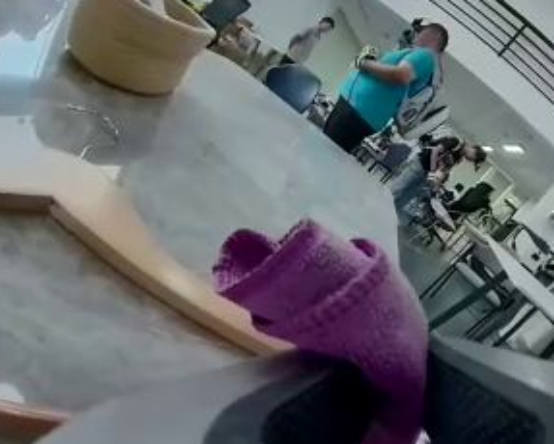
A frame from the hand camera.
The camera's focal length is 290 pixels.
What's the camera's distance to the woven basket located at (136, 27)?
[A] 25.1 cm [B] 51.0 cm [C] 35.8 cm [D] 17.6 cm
[A] 25.1 cm
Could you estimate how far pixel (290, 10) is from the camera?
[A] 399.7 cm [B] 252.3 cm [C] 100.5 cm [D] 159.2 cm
[A] 399.7 cm
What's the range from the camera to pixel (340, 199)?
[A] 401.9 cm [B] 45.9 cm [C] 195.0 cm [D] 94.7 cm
[B] 45.9 cm
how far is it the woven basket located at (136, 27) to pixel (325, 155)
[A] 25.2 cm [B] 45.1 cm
[B] 45.1 cm
